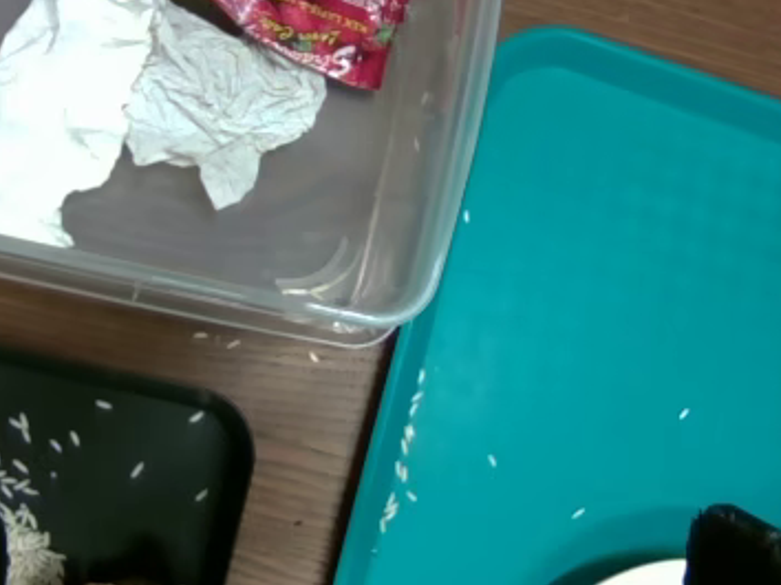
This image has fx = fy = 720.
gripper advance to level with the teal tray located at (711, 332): 23.5 cm
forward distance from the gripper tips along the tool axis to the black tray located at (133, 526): 15.4 cm
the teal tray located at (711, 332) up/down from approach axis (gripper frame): 10.7 cm down
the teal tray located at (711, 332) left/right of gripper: right
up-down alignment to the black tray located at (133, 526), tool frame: 15.5 cm down
